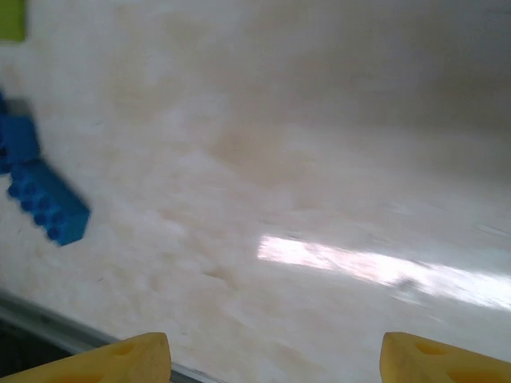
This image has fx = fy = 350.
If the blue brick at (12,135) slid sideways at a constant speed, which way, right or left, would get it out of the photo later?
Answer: right
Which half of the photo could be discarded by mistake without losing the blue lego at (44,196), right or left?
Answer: right
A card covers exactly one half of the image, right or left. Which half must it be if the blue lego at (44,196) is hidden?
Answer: left
